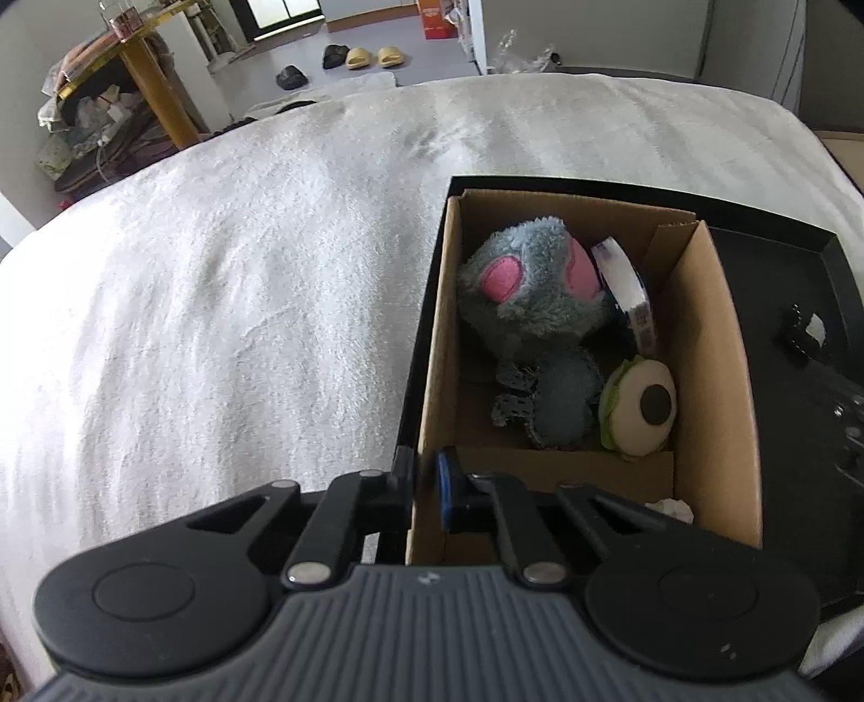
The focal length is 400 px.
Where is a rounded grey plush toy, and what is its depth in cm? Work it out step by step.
Position in the image: (532, 292)
Edges: (495, 232), (552, 337)
Span in the image = sqrt((552 - 495)^2 + (337 - 232)^2) = 119 px
Physical span: about 5.8 cm
Distance = focal length * physical span / span in the image = 400 * 5.8 / 119 = 19.5 cm
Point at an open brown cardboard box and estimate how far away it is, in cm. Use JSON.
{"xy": [719, 378], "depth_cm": 15.9}
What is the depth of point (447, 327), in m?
0.175
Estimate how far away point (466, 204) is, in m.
0.202
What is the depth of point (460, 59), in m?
1.286
